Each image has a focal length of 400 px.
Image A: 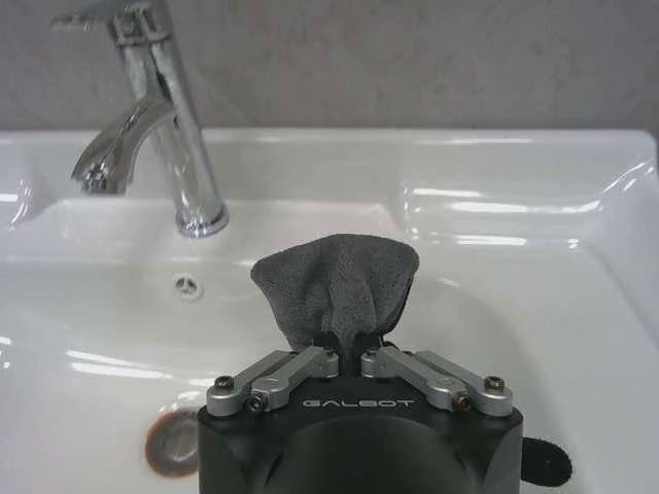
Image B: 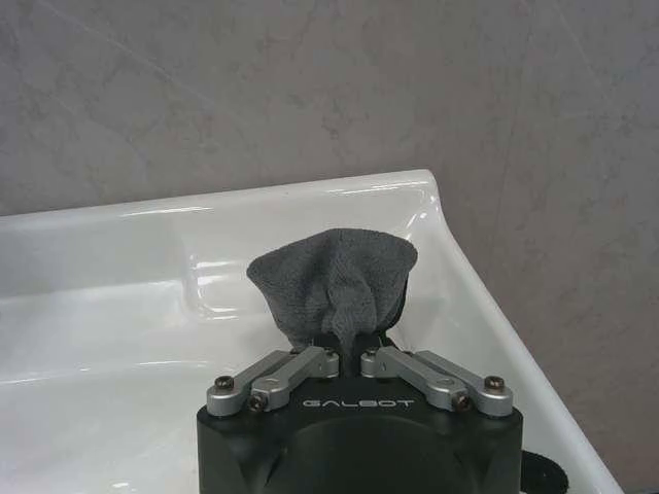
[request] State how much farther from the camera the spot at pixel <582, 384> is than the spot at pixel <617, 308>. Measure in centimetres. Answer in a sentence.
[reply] The difference in camera distance, the spot at pixel <582, 384> minus the spot at pixel <617, 308>, is 8.1 centimeters.
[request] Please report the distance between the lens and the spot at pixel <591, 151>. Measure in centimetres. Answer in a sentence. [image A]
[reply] From the lens, the spot at pixel <591, 151> is about 35.7 centimeters away.
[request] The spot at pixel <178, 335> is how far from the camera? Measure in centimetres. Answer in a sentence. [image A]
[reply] From where the picture was taken, the spot at pixel <178, 335> is about 38.4 centimeters away.
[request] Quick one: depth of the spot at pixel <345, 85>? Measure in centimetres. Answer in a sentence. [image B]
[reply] The spot at pixel <345, 85> lies at roughly 30.8 centimeters from the camera.
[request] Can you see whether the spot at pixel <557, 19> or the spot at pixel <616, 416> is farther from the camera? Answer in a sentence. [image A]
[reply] Out of the spot at pixel <557, 19> and the spot at pixel <616, 416>, the one further from the camera is the spot at pixel <557, 19>.
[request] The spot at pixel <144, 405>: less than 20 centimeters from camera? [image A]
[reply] Nope
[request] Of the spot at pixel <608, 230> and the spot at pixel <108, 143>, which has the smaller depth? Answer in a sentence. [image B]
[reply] Of the two, the spot at pixel <608, 230> and the spot at pixel <108, 143>, the one nearest the camera is the spot at pixel <108, 143>.
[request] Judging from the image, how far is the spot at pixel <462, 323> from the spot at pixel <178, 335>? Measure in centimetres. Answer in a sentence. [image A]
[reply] The distance from the spot at pixel <462, 323> to the spot at pixel <178, 335> is 25.9 centimeters.
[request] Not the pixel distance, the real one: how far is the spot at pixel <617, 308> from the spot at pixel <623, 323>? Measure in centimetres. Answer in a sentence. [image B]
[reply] A string stretched from the spot at pixel <617, 308> to the spot at pixel <623, 323> would measure 3.4 centimeters.
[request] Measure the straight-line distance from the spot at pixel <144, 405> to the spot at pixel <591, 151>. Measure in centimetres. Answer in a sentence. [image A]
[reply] A straight line from the spot at pixel <144, 405> to the spot at pixel <591, 151> would be 47.5 centimeters long.
